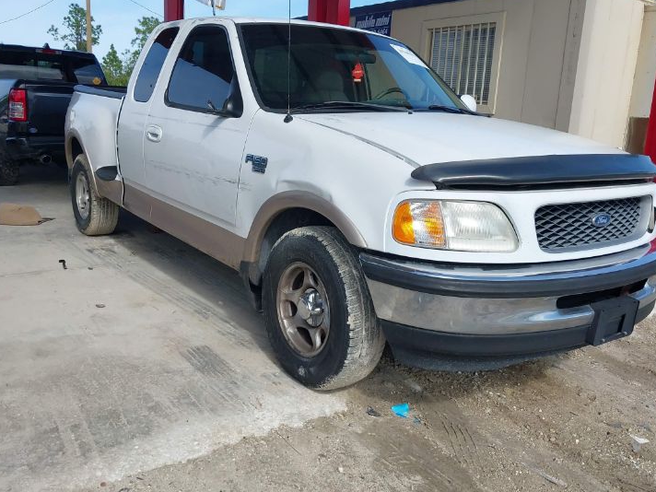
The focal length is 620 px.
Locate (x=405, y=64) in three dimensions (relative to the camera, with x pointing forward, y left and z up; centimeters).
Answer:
(440, -55, 128)

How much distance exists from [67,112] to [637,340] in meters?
5.54

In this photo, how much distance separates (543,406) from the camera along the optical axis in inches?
131

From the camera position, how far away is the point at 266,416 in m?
3.02

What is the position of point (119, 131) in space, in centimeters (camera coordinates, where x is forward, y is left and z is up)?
(510, 174, 95)

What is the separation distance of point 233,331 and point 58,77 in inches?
278

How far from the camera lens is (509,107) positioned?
379 inches

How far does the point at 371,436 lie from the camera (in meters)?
2.94

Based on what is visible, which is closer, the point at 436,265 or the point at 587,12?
the point at 436,265

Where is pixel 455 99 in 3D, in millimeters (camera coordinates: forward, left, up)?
(4428, -904, 1037)

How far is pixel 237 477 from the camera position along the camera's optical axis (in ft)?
8.40

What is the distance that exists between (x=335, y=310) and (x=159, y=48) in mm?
2994

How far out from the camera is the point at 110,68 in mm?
34743

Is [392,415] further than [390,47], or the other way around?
[390,47]

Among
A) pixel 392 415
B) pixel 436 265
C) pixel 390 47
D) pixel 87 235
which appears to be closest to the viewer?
pixel 436 265

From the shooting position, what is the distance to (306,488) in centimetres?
252

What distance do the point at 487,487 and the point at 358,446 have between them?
579 millimetres

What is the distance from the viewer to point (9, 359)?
11.4 feet

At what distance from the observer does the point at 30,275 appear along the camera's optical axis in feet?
16.3

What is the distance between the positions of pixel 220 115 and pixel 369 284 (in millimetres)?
1594

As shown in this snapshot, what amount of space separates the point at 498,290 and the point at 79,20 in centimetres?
4535

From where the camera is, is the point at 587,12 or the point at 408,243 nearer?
the point at 408,243

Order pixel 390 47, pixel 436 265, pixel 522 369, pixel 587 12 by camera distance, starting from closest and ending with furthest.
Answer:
pixel 436 265 < pixel 522 369 < pixel 390 47 < pixel 587 12
